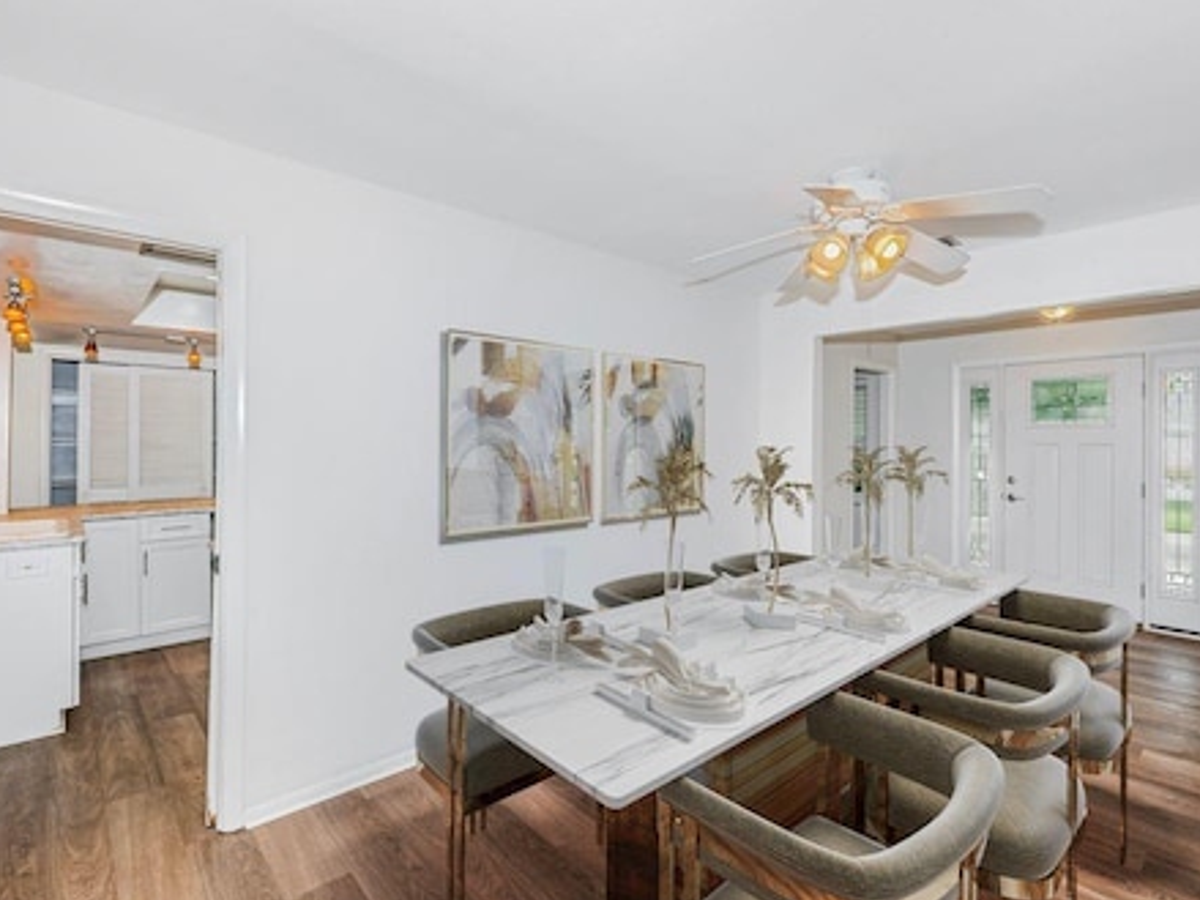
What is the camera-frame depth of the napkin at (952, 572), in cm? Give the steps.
Edges: (911, 564), (984, 583)
True size parallel to the image plane ~ 32.2 cm
Size in pixels = sqrt((984 - 911)**2 + (583 - 564)**2) = 75 px
Focal length ~ 650 px
Distance = focal length * true size / size in pixels = 650 * 32.2 / 75 = 279.1 cm
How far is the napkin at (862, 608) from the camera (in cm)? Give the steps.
Edges: (829, 596), (905, 625)
True size parallel to the image plane ~ 26.6 cm
Size in pixels = sqrt((905 - 829)**2 + (625 - 596)**2) = 81 px
Distance = focal length * true size / size in pixels = 650 * 26.6 / 81 = 213.5 cm
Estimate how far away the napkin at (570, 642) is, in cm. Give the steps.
Edges: (515, 645), (625, 652)
True size parallel to the image plane ~ 32.7 cm
Size in pixels = sqrt((625 - 515)**2 + (652 - 645)**2) = 110 px
Distance = focal length * true size / size in pixels = 650 * 32.7 / 110 = 193.2 cm
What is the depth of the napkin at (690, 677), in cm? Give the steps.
Edges: (641, 642), (742, 714)
True size parallel to the image plane ~ 29.5 cm
Size in pixels = sqrt((742 - 641)**2 + (714 - 642)**2) = 124 px
Distance = focal length * true size / size in pixels = 650 * 29.5 / 124 = 154.6 cm
